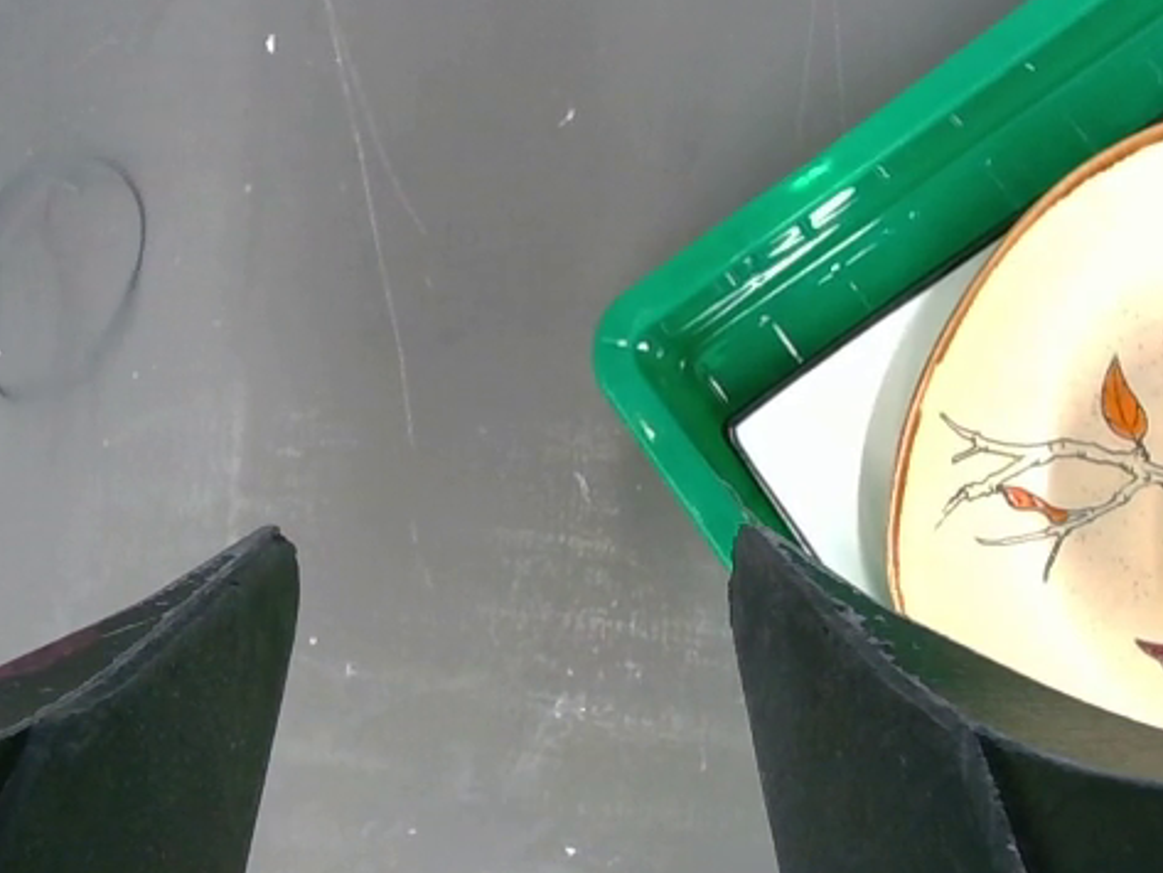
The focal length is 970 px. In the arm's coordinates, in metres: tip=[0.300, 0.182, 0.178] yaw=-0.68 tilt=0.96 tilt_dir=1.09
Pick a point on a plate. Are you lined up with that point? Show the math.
Plate: pixel (1053, 434)
Where the gripper would land, going straight down: (654, 509)
Offset right in the image ≈ 0.112 m
Offset up in the image ≈ 0.022 m
Image right, in the arm's axes = (cos(yaw), sin(yaw)) = (cos(-0.68), sin(-0.68)) = (0.778, -0.629)
Image up, in the arm's axes = (-sin(yaw), cos(yaw)) = (0.629, 0.778)
Move = offset right × image right + offset up × image up = 0.112 × (0.778, -0.629) + 0.022 × (0.629, 0.778) = (0.101, -0.053) m
New position = tip + move = (0.300, 0.182) + (0.101, -0.053) = (0.401, 0.129) m
Length of the move = √(0.101² + (-0.053)²) = 0.114 m
Lined up (within 0.02 m)? 0.114 ≥ 0.02, so no
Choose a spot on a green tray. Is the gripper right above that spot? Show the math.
Green tray: pixel (856, 188)
Where the gripper would land, going straight down: (654, 509)
Offset right in the image ≈ 0.060 m
Offset up in the image ≈ 0.085 m
Image right, in the arm's axes = (cos(yaw), sin(yaw)) = (cos(-0.68), sin(-0.68)) = (0.778, -0.629)
Image up, in the arm's axes = (-sin(yaw), cos(yaw)) = (0.629, 0.778)
Move = offset right × image right + offset up × image up = 0.060 × (0.778, -0.629) + 0.085 × (0.629, 0.778) = (0.100, 0.028) m
New position = tip + move = (0.300, 0.182) + (0.100, 0.028) = (0.400, 0.210) m
Length of the move = √(0.100² + 0.028²) = 0.104 m
Lined up (within 0.02 m)? 0.104 ≥ 0.02, so no
